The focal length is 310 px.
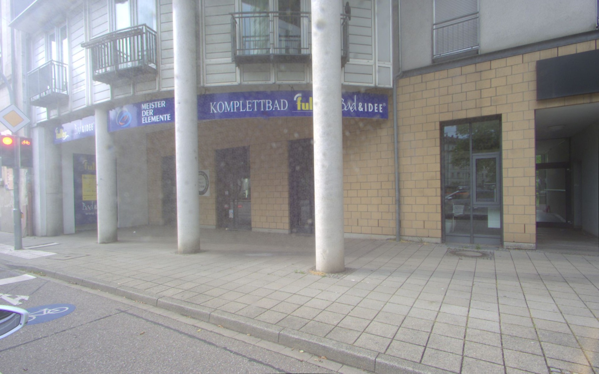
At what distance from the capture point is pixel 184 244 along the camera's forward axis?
279 inches

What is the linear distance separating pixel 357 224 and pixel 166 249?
5.11 m

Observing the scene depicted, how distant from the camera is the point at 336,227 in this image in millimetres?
5120

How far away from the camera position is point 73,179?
38.3 feet

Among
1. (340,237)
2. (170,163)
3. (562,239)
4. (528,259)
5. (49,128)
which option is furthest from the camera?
(170,163)

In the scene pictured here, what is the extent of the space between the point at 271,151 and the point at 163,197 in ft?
20.8

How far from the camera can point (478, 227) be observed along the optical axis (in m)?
7.55

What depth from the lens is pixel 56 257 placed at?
7012 millimetres

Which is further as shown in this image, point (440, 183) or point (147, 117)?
point (147, 117)

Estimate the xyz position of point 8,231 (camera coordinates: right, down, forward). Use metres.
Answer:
(-11.37, 1.44, 11.93)

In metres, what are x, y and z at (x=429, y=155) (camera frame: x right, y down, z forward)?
(3.29, -0.90, 7.76)

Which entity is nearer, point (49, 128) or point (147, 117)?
point (147, 117)

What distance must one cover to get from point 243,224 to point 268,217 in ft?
10.9

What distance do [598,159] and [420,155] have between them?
467 cm

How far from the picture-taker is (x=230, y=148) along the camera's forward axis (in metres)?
11.9

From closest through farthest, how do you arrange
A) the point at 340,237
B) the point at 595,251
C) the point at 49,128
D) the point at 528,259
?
the point at 340,237
the point at 528,259
the point at 595,251
the point at 49,128

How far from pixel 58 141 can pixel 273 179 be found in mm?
7804

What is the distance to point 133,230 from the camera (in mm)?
11736

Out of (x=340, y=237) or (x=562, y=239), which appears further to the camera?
(x=562, y=239)

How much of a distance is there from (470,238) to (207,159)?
9361 millimetres

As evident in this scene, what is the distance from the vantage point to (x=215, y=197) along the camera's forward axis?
39.0 feet

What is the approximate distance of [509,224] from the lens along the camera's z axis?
6899 mm

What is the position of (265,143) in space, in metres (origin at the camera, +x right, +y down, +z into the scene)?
(-1.16, -1.62, 10.50)
